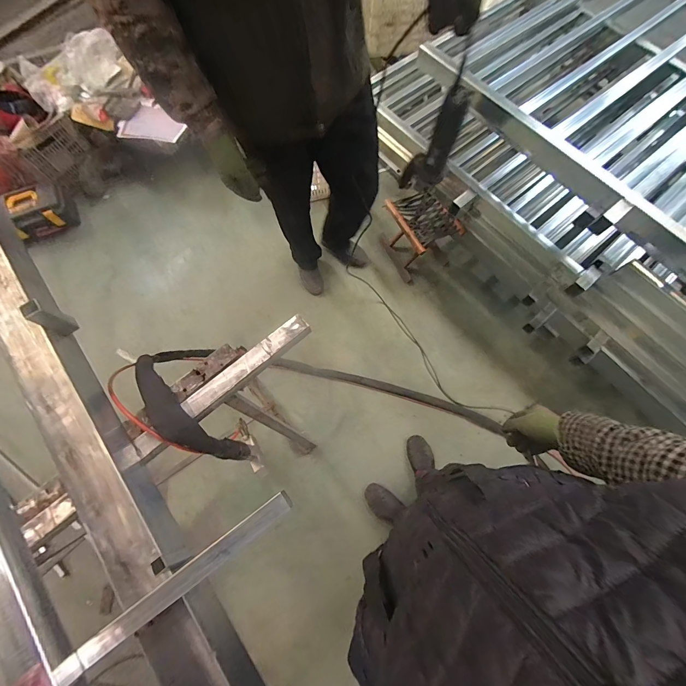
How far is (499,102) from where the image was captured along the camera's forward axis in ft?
3.289

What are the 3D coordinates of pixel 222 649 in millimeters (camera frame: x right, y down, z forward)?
(-176, 447, 466)

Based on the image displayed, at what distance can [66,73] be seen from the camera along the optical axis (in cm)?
142.4

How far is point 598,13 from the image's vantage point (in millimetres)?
1395

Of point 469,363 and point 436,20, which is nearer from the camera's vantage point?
point 436,20

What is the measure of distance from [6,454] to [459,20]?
1.707m

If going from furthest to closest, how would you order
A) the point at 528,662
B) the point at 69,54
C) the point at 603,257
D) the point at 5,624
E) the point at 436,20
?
the point at 69,54
the point at 603,257
the point at 436,20
the point at 5,624
the point at 528,662

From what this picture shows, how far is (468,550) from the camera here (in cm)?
25.4

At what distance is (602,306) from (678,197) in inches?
31.67

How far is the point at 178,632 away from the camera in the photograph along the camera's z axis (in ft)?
1.458

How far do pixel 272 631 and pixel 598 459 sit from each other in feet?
3.856

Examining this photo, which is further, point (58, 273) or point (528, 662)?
point (58, 273)

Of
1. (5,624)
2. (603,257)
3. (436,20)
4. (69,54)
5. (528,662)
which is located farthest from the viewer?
(69,54)

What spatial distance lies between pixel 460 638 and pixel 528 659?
1.90 inches

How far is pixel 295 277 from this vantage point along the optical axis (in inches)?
58.02

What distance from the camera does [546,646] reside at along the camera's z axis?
0.172 metres

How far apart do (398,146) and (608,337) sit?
110.2 cm

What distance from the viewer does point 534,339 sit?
1422mm

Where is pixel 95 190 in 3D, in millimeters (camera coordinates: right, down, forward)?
(-1281, -788, 1654)

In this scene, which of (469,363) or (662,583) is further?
(469,363)

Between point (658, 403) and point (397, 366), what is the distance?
0.989 m

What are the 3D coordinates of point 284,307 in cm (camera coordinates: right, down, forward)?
(-26.8, -16.2, 147.0)

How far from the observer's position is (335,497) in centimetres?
127.1
